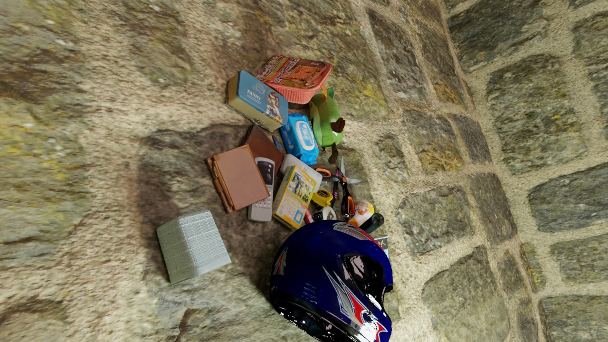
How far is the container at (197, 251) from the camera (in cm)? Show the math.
Edge pixels: (162, 256), (220, 234)
Real size parallel to the image plane ≈ 11.3 cm
Apparent size = √((220 − 162)² + (256 − 234)²) = 62 px
Focal length ≈ 440 px
Depth = focal length × real size ÷ apparent size = 440 × 11.3 ÷ 62 = 80.2 cm
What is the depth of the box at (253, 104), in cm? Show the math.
Edge pixels: (227, 81), (287, 122)
Real size parallel to the image plane ≈ 18.1 cm
Apparent size = √((287 − 227)² + (122 − 81)²) = 73 px
Depth = focal length × real size ÷ apparent size = 440 × 18.1 ÷ 73 = 109.1 cm
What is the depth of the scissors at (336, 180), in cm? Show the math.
Edge pixels: (340, 158), (348, 218)
Real size parallel to the image plane ≈ 18.1 cm
Apparent size = √((348 − 340)² + (218 − 158)²) = 61 px
Depth = focal length × real size ÷ apparent size = 440 × 18.1 ÷ 61 = 130.6 cm
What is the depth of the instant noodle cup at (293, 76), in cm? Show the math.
Edge pixels: (273, 55), (318, 90)
Real size parallel to the image plane ≈ 15.6 cm
Apparent size = √((318 − 273)² + (90 − 55)²) = 57 px
Depth = focal length × real size ÷ apparent size = 440 × 15.6 ÷ 57 = 120.4 cm
